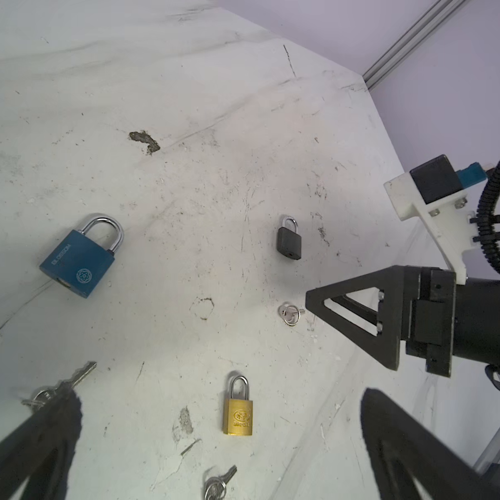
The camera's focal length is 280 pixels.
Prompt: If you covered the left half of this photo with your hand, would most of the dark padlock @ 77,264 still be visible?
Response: no

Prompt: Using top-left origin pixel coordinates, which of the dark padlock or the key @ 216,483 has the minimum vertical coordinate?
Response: the dark padlock

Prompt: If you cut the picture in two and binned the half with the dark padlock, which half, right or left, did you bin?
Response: left

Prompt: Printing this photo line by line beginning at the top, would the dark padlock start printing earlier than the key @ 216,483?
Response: yes

